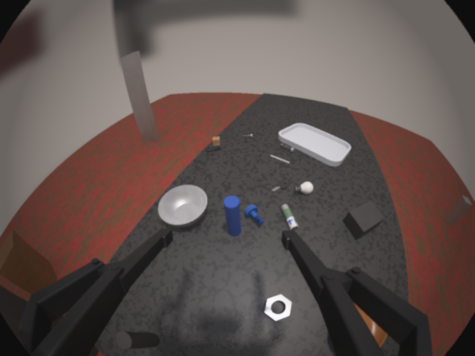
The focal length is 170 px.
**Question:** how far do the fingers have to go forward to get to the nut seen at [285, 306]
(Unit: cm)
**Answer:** Roughly 3.8 cm.

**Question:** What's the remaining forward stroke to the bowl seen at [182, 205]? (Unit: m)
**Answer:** Roughly 0.197 m.

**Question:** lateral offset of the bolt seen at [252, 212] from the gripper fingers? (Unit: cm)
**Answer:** Right by 3.3 cm.

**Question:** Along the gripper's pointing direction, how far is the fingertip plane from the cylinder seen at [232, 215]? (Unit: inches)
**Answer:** Roughly 4.3 in.

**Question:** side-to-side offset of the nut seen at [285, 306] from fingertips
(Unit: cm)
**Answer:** Right by 7.1 cm.

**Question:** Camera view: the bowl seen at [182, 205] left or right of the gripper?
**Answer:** Left.

